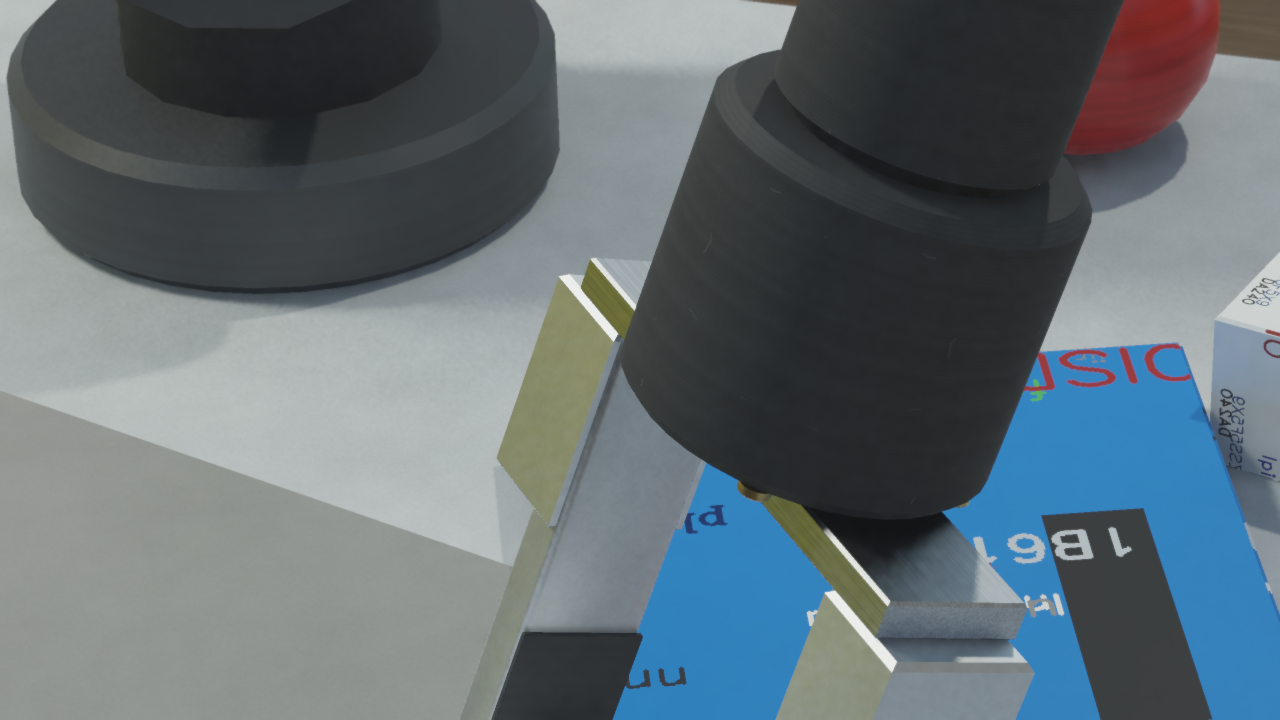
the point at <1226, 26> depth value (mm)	2921
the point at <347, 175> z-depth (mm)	1043
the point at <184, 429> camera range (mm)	1009
